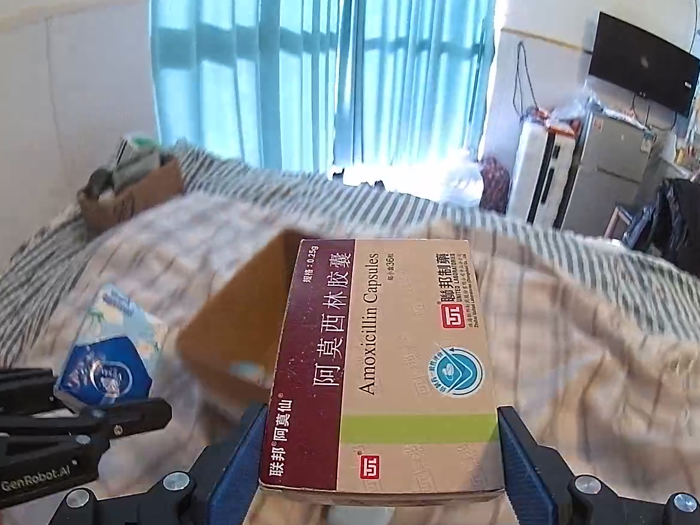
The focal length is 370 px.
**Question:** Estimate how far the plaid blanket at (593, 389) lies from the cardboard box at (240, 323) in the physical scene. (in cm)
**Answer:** 37 centimetres

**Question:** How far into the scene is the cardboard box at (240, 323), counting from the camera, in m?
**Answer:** 0.35 metres

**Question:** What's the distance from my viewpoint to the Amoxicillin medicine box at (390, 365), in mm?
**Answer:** 121 millimetres

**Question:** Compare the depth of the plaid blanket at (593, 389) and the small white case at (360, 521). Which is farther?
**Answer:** the plaid blanket

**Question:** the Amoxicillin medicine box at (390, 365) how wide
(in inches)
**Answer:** 3 inches

